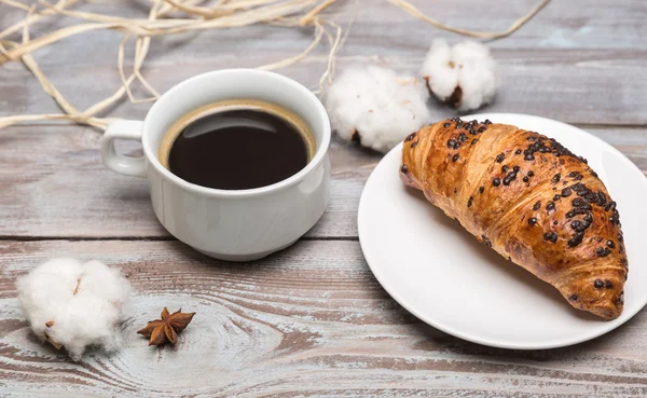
Query: checking depth order, point (145,86) or the black coffee nearer the camera?
Result: It looks like the black coffee is nearer.
Query: Tell me the distance between the dried cotton pod at (74,303) and the white coffee cup at (226,207).
Result: My estimate is 0.078 m.
Query: how far away is the white ceramic rim at (249,191) from the camera in this shot
Result: It's 0.524 m away.
Query: the camera and the white coffee cup less than 1 m apart? (yes/no)
Result: Yes.
